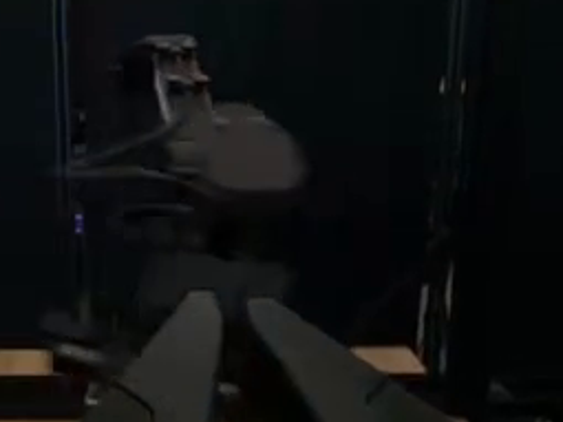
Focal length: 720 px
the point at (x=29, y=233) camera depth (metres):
1.38
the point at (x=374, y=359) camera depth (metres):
0.98
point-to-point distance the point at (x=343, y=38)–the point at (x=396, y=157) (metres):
0.24
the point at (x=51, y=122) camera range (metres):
1.32
